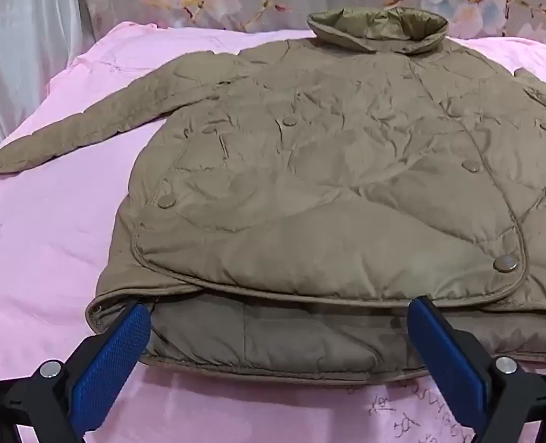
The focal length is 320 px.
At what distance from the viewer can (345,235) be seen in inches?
5.43

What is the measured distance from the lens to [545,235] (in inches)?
4.83

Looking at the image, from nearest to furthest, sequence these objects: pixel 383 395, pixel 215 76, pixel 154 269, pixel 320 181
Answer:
pixel 383 395 → pixel 154 269 → pixel 320 181 → pixel 215 76

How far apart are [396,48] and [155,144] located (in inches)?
16.62

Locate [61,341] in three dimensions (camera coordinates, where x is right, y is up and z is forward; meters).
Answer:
(-0.136, -0.079, 0.157)

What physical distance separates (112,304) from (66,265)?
10.6 cm

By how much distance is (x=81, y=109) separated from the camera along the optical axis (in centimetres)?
43.5

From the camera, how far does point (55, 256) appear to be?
0.21 metres

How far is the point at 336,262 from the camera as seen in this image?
129mm

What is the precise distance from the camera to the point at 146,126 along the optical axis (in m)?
0.36

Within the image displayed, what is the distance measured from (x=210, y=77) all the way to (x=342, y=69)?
0.18 meters

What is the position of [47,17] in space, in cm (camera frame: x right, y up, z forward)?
(-50.1, 44.1, 44.1)

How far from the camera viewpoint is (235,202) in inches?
7.12

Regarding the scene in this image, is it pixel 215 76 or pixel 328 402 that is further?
pixel 215 76

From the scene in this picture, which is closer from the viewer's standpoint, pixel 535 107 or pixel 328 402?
pixel 328 402

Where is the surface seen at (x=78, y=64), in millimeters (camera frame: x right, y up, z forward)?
(-408, 322, 500)

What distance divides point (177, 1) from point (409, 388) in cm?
83.6

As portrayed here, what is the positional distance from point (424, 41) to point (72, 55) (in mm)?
732

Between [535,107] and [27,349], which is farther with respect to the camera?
[535,107]

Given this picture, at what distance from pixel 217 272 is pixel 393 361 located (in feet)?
0.27

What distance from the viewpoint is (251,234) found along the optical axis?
0.15 metres

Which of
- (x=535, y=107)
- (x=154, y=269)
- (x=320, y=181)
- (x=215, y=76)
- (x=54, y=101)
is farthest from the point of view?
(x=54, y=101)

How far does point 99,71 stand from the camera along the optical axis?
487 mm
